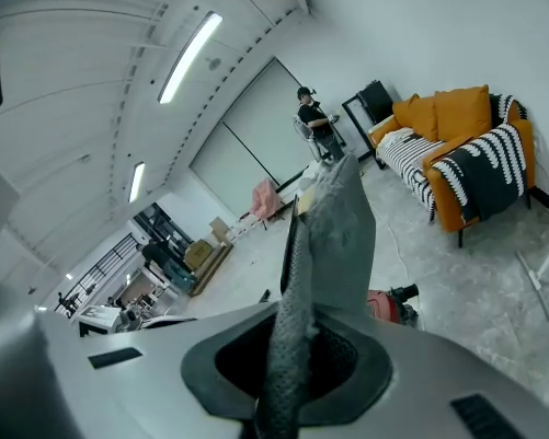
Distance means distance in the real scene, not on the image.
- straight-line distance the spot at x=403, y=151 to the spot at x=209, y=216: 16 ft
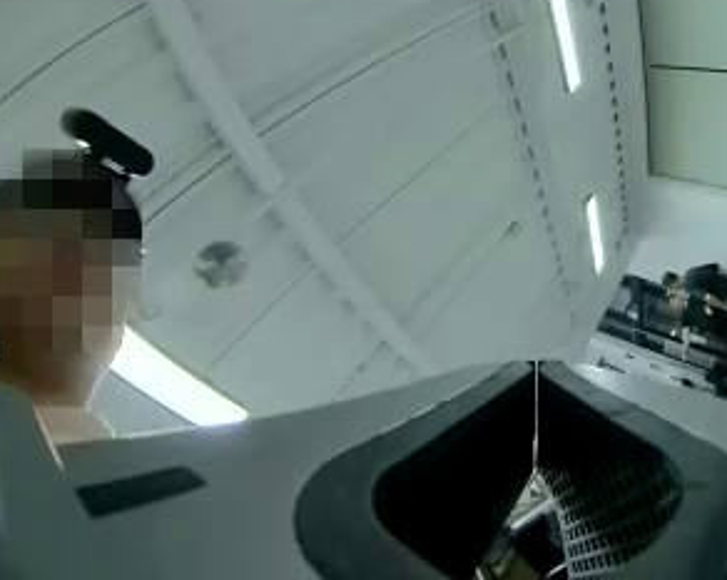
- straight-line distance the spot at x=713, y=75 to the spot at x=506, y=31: 9 ft
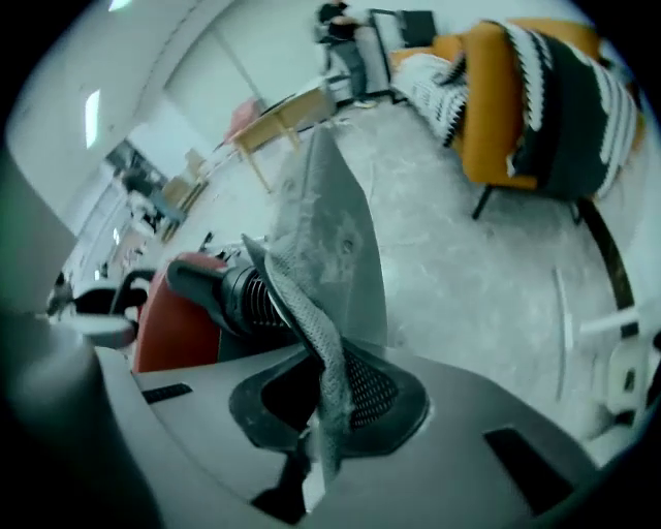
- straight-line distance the spot at x=420, y=150 to the spot at x=329, y=346: 3 ft
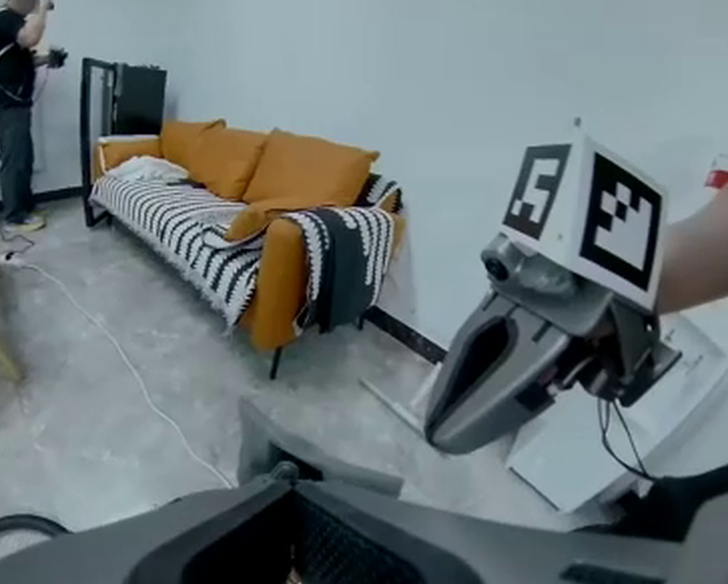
- straight-line distance the spot at x=161, y=235 to the spot at x=47, y=460: 3 ft
